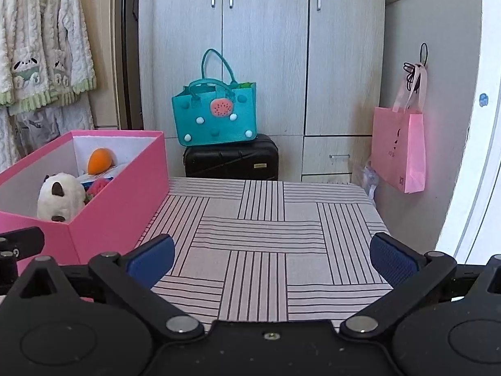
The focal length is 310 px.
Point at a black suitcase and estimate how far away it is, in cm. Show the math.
Pixel: (231, 160)
Endpoints: (183, 157), (278, 157)
Apparent size = 278 - 183 = 95 px
Real size ~ 35.4 cm
Depth = focal length * real size / apparent size = 310 * 35.4 / 95 = 115.5 cm
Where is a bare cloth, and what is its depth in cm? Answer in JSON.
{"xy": [267, 231], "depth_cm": 43.6}
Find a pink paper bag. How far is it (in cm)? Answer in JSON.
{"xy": [400, 145], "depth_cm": 96.7}
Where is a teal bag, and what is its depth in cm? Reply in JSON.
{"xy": [215, 118], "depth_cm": 108.6}
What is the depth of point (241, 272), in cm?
35.1
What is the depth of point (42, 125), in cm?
122.7
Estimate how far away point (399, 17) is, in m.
1.09
